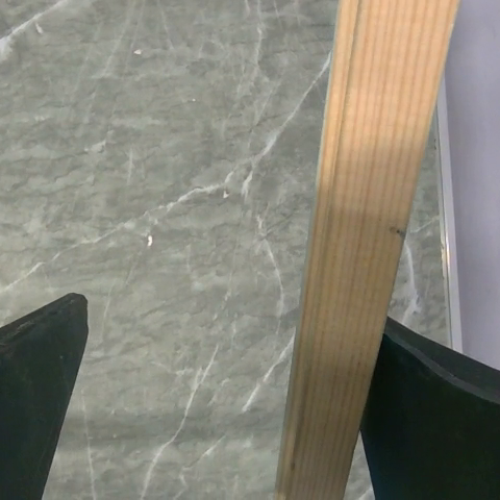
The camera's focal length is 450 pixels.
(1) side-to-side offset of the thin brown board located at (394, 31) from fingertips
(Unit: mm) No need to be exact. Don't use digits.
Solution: Right thirty-one millimetres.
